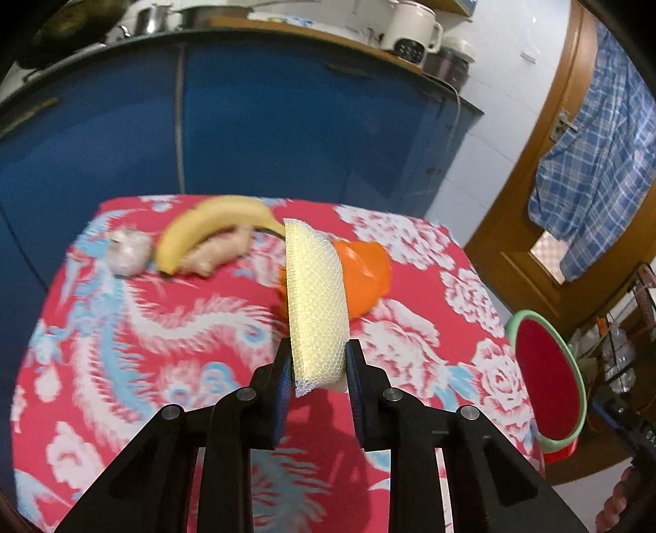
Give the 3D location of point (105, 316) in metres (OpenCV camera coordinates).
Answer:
(-0.203, 0.034, 0.171)

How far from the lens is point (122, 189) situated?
0.327m

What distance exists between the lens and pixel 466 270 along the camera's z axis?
0.328m

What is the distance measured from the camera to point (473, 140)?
956 millimetres

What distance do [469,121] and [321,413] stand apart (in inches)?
51.71

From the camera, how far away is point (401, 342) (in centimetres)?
22.7

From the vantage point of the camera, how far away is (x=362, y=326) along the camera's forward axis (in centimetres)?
23.0

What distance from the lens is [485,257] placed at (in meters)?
1.158

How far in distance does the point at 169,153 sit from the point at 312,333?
440 mm

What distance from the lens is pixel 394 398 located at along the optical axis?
7.6 centimetres

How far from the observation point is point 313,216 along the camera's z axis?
0.325m

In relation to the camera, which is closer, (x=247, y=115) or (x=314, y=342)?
(x=314, y=342)

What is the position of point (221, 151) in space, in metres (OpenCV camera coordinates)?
(-0.196, -0.250, 0.418)

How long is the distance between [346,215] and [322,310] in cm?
25.1

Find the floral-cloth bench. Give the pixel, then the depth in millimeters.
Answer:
(123, 327), 171 millimeters

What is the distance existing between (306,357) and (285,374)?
0.037 feet

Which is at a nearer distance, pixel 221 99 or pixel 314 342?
pixel 314 342

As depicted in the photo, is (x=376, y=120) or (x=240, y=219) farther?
(x=376, y=120)
